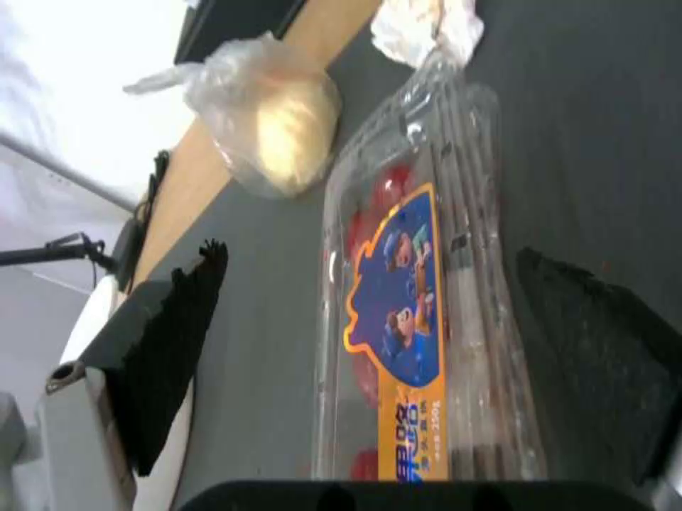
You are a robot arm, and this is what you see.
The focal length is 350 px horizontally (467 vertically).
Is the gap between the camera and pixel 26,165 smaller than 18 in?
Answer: No.
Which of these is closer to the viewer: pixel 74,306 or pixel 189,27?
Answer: Pixel 189,27.
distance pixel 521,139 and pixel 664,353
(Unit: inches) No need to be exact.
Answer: 5 in.
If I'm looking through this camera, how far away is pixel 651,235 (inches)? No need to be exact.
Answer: 5 in.
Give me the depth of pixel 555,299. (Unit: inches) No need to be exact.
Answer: 4 in.
